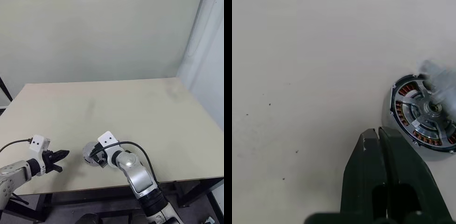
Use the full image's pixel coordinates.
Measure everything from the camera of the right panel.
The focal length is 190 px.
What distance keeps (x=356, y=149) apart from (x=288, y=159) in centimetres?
9.5

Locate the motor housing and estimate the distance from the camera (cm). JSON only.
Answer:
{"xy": [426, 116], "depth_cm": 16.6}

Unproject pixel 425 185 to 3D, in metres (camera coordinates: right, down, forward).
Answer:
(0.027, 0.025, 0.060)

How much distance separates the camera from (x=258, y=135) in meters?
0.164

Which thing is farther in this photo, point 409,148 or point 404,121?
point 404,121

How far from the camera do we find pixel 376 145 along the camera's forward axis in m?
0.077

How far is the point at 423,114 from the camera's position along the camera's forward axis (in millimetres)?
167

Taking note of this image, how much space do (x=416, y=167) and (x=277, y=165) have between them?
0.122 metres

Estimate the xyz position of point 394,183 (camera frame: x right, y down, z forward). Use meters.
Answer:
(0.017, 0.024, 0.060)

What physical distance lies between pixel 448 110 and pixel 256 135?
0.156 metres

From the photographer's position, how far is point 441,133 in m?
0.161

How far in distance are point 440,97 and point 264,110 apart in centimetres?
15.2

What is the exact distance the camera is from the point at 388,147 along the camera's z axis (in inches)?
2.88

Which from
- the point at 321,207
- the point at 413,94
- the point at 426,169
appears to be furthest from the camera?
the point at 413,94

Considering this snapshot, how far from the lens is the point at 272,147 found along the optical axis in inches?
6.31

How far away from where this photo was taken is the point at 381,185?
60mm

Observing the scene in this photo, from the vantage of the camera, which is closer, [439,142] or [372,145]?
[372,145]

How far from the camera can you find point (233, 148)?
0.156 meters
